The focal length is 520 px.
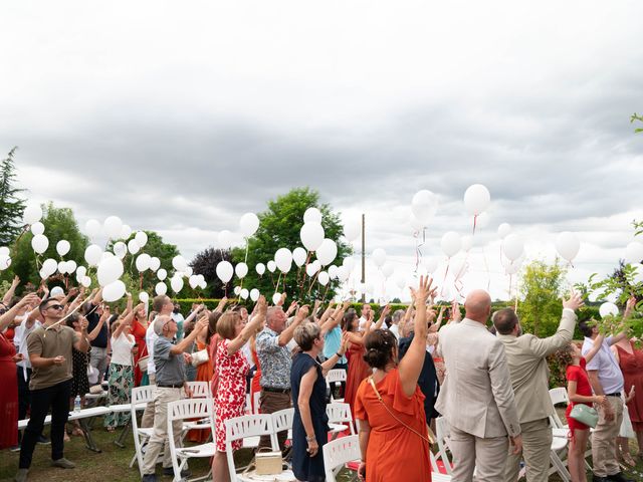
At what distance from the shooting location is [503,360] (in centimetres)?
362

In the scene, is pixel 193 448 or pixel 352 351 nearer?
pixel 193 448

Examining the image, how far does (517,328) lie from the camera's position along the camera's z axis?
15.2 ft

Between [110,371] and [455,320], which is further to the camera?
[110,371]

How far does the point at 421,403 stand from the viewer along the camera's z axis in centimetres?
326

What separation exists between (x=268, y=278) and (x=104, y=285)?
28056mm

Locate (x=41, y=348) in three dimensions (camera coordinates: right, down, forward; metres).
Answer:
(-3.27, 1.26, 6.06)

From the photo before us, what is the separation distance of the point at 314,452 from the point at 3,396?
13.1 feet

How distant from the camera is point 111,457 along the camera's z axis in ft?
22.7

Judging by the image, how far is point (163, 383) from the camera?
6113mm

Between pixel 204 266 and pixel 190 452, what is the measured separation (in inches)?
1539

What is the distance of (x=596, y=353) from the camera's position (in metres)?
5.95

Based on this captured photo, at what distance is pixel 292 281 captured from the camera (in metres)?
32.6

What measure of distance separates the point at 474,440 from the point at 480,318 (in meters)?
0.90

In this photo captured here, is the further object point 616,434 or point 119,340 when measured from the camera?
point 119,340

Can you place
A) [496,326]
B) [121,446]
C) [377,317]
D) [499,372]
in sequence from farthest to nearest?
[377,317], [121,446], [496,326], [499,372]

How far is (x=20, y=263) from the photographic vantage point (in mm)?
33312

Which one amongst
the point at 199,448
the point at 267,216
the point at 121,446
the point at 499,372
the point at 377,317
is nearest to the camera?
the point at 499,372

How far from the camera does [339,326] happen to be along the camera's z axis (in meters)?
8.90

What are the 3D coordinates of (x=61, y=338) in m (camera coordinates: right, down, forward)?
(-3.12, 1.18, 6.24)

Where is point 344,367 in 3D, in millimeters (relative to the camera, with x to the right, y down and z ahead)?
(432, 2409, 9914)

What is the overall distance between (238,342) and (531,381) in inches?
101

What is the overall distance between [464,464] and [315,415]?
116cm
